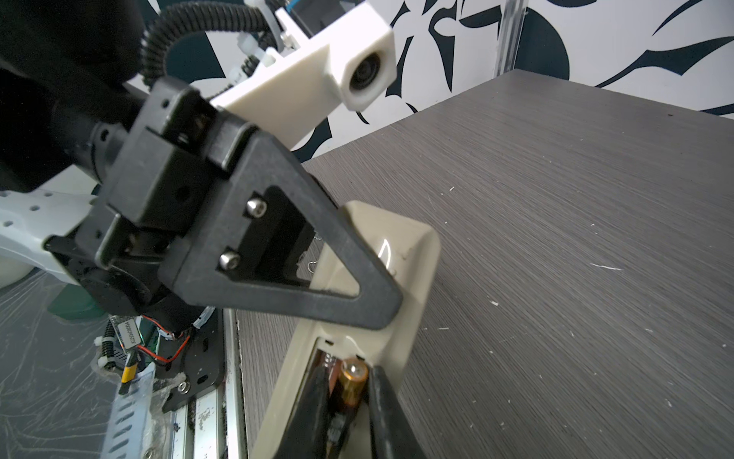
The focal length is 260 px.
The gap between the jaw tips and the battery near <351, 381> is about 0.4 centimetres.
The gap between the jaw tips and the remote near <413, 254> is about 5.0 centimetres.
